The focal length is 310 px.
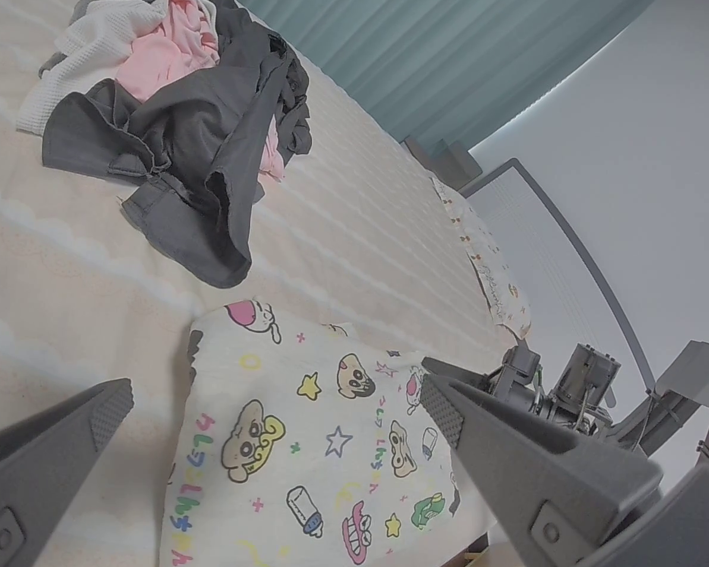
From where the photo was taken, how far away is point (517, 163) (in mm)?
1701

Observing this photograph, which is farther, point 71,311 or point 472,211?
point 472,211

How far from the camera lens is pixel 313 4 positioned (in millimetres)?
1042

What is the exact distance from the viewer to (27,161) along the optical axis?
0.125 metres

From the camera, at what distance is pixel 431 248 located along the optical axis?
85.5 cm

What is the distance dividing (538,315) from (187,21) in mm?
1595

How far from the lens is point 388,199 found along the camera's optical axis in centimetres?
76.2

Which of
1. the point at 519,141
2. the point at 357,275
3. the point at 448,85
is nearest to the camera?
the point at 357,275

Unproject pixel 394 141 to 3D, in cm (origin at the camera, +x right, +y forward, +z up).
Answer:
(20.7, 136.0, 64.8)

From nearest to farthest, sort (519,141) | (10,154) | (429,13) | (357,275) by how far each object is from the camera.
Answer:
(10,154), (357,275), (429,13), (519,141)

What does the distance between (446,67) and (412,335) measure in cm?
162.3

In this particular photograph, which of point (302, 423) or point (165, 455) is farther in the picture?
point (302, 423)

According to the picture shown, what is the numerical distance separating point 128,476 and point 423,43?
72.73 inches

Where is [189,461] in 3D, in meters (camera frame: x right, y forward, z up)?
(-0.080, 0.138, -0.098)

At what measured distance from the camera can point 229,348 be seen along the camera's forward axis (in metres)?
0.177

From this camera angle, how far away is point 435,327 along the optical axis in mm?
593

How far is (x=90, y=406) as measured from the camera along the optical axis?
2.53 inches

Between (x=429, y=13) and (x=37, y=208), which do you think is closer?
(x=37, y=208)

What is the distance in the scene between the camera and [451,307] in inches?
28.85

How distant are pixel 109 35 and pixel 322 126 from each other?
559 millimetres

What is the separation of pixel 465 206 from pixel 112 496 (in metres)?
1.495

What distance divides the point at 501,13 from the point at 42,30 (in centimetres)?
192.0

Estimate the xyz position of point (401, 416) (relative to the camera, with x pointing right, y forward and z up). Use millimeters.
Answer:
(46, 283, -122)
